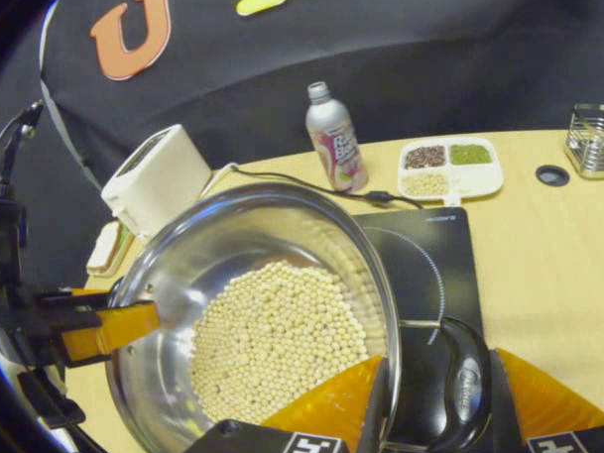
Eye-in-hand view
**Question:** I need to know: is the spot at pixel column 479, row 90 nearer the camera than the spot at pixel column 201, row 133 is?
**Answer:** yes

**Question:** please estimate depth for the spot at pixel column 456, row 1
I need it in millimetres. Use a full sentence.
**Answer:** The picture puts the spot at pixel column 456, row 1 at a depth of 400 mm.

**Question:** At what distance from the camera does the spot at pixel column 238, row 386 appear (millimetres)? Use a full sentence.
**Answer:** The range from the camera to the spot at pixel column 238, row 386 is 220 mm.

**Question:** Find the depth of the spot at pixel column 190, row 174. I need it in millimetres. Use a full sentence.
**Answer:** The spot at pixel column 190, row 174 appears at a camera distance of 692 mm.

